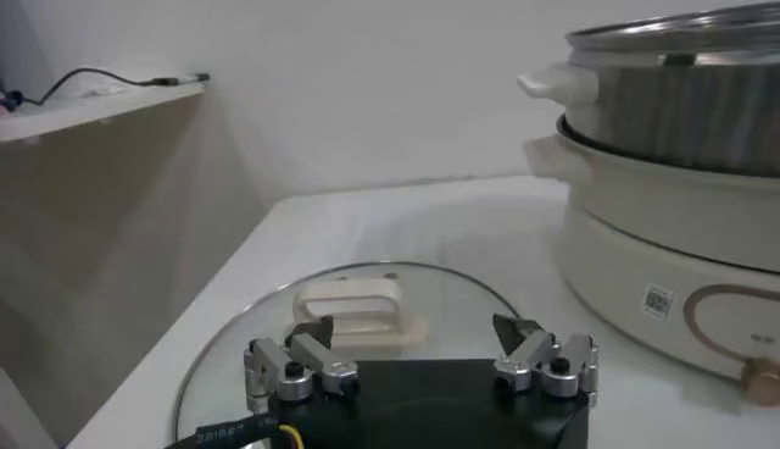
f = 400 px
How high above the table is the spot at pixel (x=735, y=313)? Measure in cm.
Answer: 6.2 cm
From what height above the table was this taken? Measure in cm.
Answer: 23.7 cm
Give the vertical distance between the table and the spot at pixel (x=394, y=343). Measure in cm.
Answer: 2.6 cm
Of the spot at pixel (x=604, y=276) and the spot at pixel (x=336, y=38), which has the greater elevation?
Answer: The spot at pixel (x=336, y=38)
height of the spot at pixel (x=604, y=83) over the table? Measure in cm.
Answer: 19.1 cm
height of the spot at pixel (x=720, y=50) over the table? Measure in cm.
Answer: 21.0 cm
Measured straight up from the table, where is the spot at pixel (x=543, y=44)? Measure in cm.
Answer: 19.6 cm
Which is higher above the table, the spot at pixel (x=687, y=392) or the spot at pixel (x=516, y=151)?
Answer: The spot at pixel (x=516, y=151)
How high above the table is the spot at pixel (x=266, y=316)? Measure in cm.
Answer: 0.0 cm
